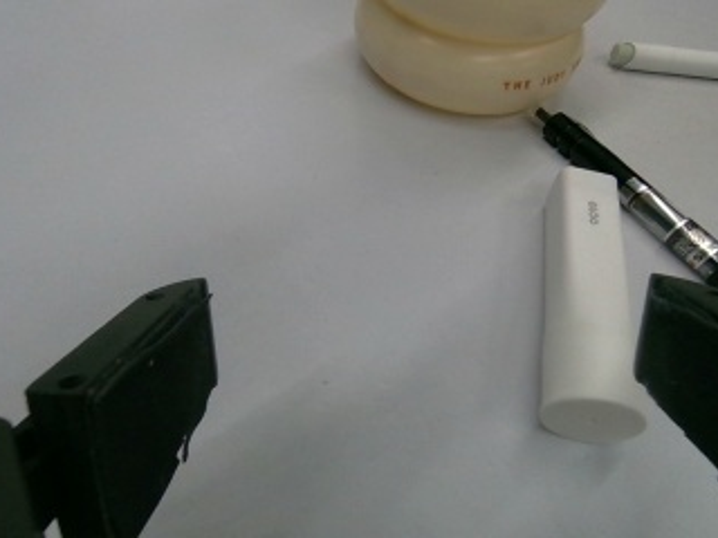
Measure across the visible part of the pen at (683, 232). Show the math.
True span: about 1.2 cm
Edge pixels: (670, 249), (693, 222)
Apparent span = sqrt((693 - 670)^2 + (249 - 222)^2) = 35 px
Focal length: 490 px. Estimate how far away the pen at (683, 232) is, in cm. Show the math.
Distance from the camera = focal length * true span / apparent span = 490 * 1.2 / 35 = 16.8 cm
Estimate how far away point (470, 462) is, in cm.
12.5
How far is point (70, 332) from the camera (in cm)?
13.6
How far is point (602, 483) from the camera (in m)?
0.125
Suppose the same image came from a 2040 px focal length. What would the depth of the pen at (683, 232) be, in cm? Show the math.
Distance from the camera = focal length * true span / apparent span = 2040 * 1.2 / 35 = 69.9 cm
